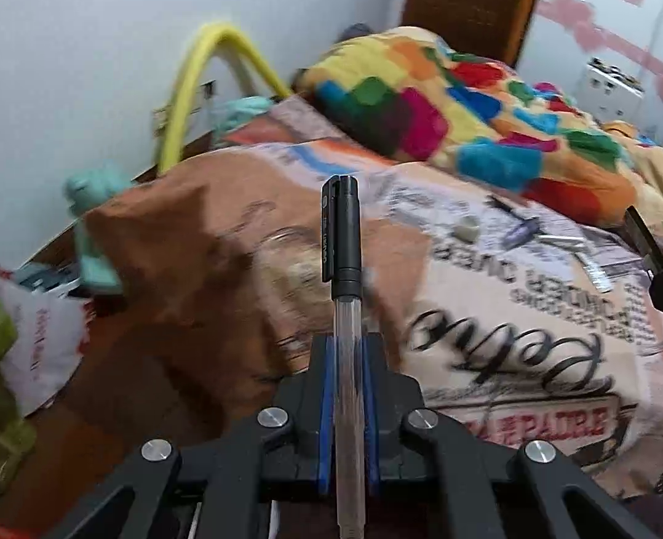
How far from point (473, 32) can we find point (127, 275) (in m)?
2.899

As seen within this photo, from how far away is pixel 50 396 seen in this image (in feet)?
2.168

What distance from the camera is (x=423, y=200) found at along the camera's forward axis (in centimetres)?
56.1

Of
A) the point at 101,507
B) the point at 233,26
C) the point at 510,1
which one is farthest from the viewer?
the point at 510,1

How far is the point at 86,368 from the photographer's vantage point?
75.7 cm

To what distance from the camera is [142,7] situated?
796 mm

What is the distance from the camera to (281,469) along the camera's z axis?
0.232 ft

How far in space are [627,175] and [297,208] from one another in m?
0.717

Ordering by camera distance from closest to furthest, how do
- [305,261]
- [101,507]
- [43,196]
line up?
[101,507] < [305,261] < [43,196]

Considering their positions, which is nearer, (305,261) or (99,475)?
(305,261)

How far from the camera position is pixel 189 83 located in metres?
1.071

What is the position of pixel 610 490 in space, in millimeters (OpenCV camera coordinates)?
(363, 302, 334)

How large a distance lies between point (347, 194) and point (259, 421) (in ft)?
0.284

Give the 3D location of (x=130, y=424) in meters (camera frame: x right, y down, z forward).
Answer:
(-0.443, 0.344, 0.696)

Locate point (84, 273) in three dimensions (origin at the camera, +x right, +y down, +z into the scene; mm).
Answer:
(-598, 17, 773)

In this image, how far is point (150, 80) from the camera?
0.989 m

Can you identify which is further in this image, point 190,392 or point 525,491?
point 190,392

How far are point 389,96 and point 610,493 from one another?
86.2cm

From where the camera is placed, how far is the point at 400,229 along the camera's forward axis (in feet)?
1.660

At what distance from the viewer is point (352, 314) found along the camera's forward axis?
121 mm

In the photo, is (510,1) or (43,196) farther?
(510,1)

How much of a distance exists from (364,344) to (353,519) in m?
0.056

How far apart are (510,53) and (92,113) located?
218.5cm
